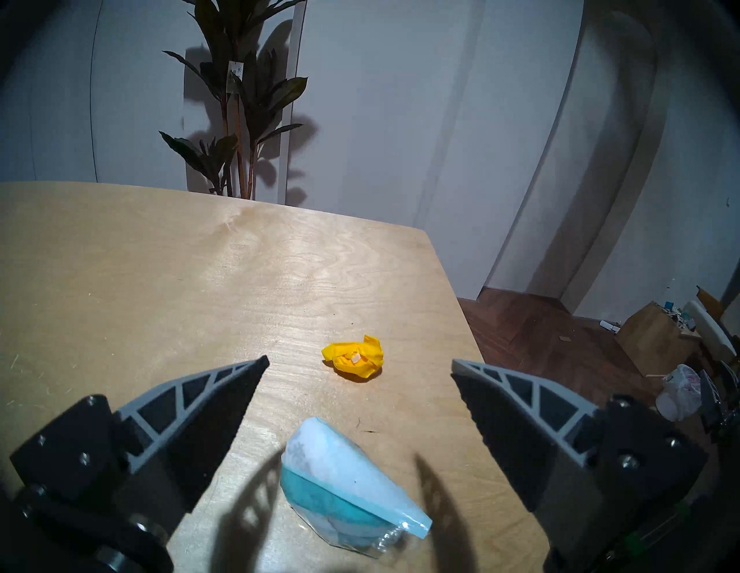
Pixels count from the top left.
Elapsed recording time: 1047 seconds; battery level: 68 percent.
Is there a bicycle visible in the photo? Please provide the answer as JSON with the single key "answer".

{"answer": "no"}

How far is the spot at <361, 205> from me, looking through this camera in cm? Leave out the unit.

165.9

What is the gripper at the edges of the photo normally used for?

Grasping and holding objects

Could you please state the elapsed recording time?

The elapsed recording time is 1047 seconds.

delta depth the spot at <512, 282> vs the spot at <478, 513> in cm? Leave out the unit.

180.2

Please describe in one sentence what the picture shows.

Two gripper fingers are positioned over a pale wooden table on which lie a crumpled yellow item and a teal-and-white wrapper, with a leafy plant and pale walls in the background.

